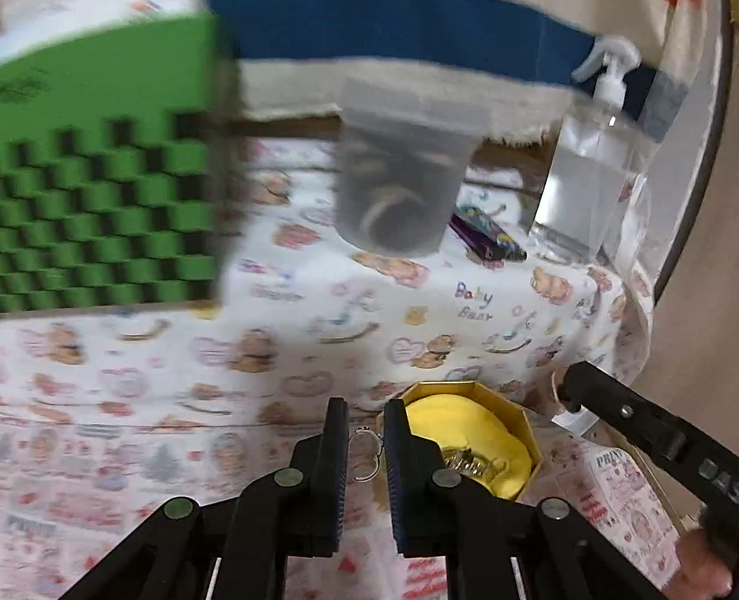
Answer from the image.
Input: How far into the scene is the point at x=250, y=430, counting from the camera? (in millimeters) Tell me briefly.
Output: That's 257 mm.
Input: What's the as-the-crow-flies distance from the point at x=611, y=161 to the point at x=116, y=63? (in millimeters) Tell me briefly.
Output: Roughly 345 mm.
Input: Depth of the point at x=354, y=28 from the viewer? (in millimeters) Tell me briefly.
Output: Around 203 mm.
Input: Need to know the nearer one: the point at x=488, y=22 or the point at x=116, y=63. Tell me briefly.
Output: Should be the point at x=116, y=63.
Input: From this vantage point, how far off is the point at x=197, y=222? (in millimeters) Tell me briefly.
Output: It's about 139 mm away.
Input: Determine whether the point at x=456, y=123 is positioned at a distance of less than 79 mm from the camera. Reply YES or NO.
Output: NO
